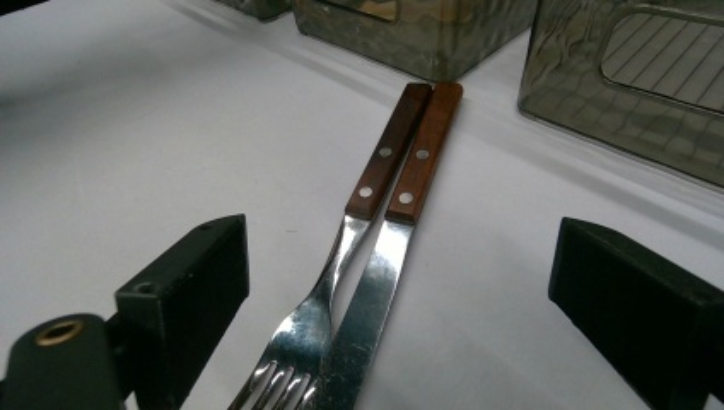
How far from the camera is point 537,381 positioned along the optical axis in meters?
0.115

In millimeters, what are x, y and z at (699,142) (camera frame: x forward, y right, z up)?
(147, 135, 25)

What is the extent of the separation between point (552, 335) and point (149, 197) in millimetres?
194

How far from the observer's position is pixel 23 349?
0.176 feet

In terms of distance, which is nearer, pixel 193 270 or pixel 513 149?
pixel 193 270

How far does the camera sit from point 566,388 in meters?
0.113

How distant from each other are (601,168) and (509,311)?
0.088m

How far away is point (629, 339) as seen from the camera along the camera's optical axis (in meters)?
0.071

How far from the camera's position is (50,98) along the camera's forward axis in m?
0.281

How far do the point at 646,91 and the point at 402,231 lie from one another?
115 mm

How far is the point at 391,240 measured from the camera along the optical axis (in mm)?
151

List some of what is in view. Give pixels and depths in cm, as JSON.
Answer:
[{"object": "wood-handled fork", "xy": [362, 205], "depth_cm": 15.9}]

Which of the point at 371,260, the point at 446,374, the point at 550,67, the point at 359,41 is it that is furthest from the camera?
the point at 359,41

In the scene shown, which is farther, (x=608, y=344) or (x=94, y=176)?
(x=94, y=176)

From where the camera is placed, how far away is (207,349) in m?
0.073

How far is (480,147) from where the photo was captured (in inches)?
7.33

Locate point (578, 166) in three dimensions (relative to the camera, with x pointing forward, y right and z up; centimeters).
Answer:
(17.0, 10.0, 1.8)

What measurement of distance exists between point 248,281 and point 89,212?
15.1 cm
